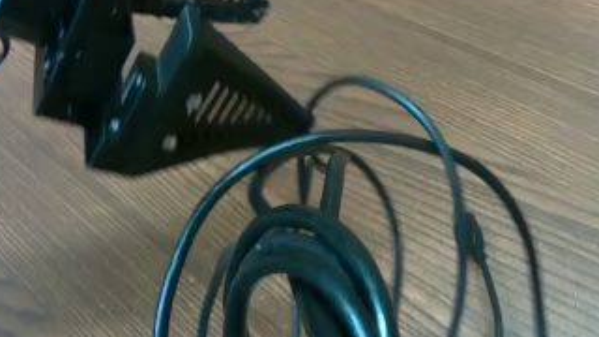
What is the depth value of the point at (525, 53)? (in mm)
496
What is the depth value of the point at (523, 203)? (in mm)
401
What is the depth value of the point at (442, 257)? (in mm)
388
